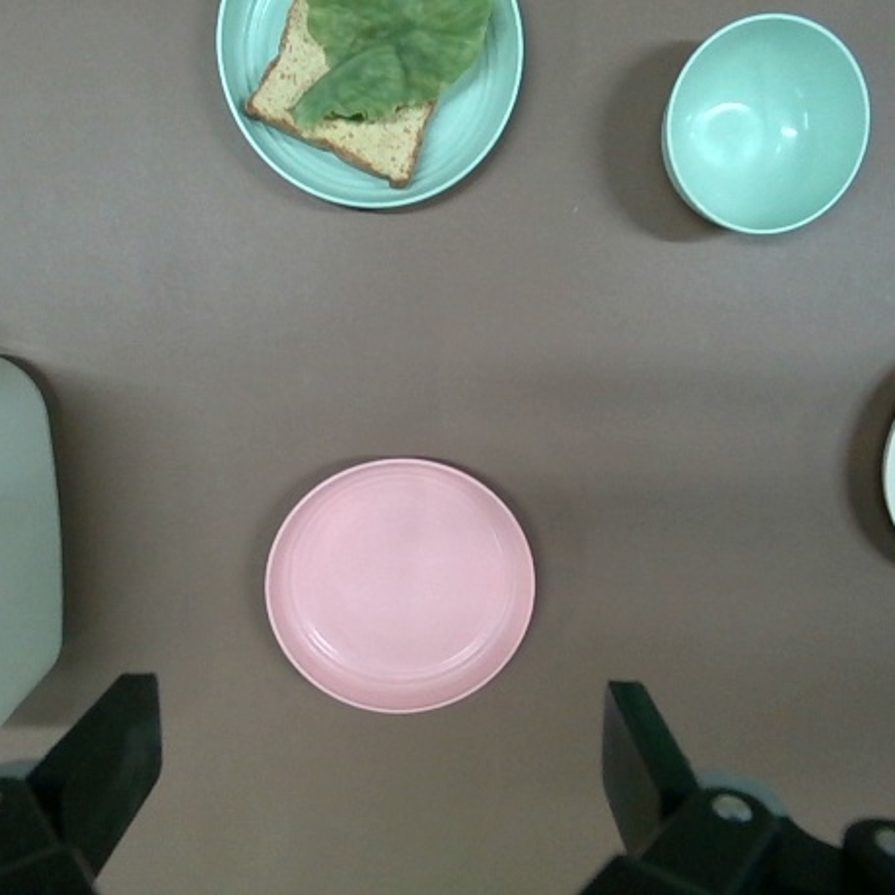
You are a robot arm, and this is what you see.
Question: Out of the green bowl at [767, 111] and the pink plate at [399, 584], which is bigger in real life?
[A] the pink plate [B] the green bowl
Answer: [A] the pink plate

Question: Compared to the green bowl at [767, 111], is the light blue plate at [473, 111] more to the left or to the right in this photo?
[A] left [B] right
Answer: [A] left

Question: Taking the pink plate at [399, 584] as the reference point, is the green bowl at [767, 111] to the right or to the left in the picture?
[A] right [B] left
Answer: [A] right

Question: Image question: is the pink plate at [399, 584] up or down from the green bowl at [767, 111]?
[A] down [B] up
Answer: [A] down

